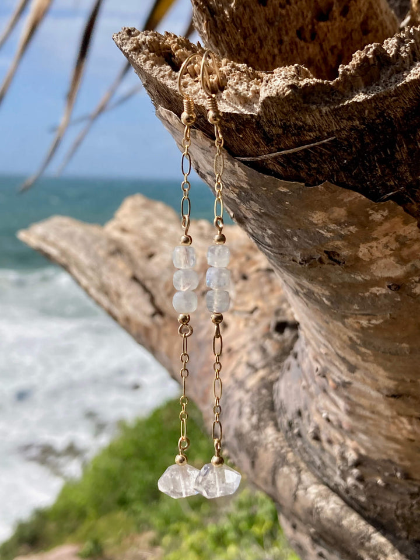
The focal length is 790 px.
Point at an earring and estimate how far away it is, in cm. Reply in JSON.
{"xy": [215, 302], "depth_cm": 15.9}
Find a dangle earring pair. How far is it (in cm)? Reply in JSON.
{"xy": [189, 303], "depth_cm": 16.0}
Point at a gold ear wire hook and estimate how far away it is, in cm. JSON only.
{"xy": [207, 74], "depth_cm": 13.0}
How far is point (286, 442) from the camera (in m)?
0.197
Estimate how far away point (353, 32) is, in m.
0.175
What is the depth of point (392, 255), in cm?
13.5
